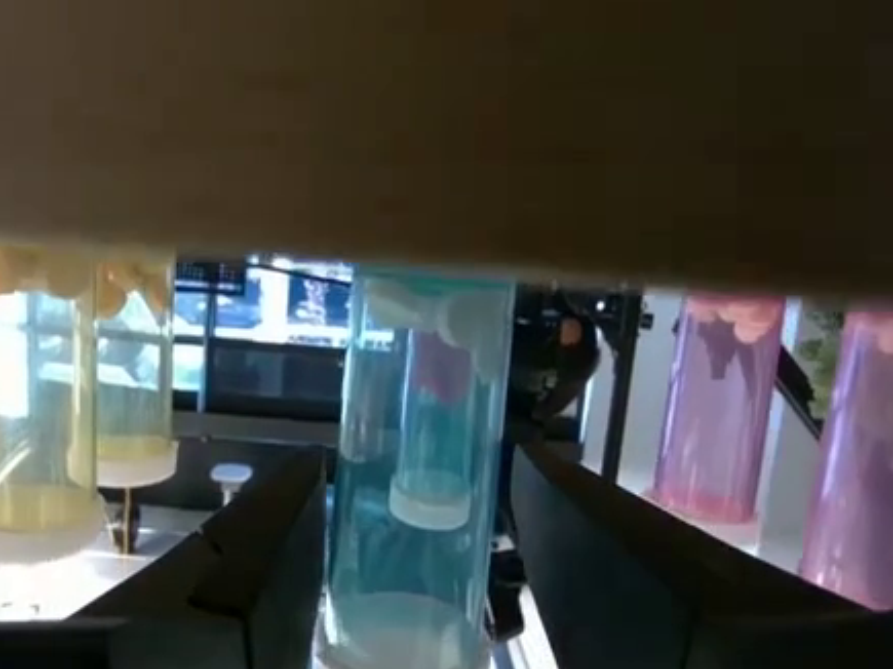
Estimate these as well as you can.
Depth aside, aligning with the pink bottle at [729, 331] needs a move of 7.4 centimeters right and 0.8 centimeters up.
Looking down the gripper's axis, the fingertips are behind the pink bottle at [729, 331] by 5.6 centimeters.
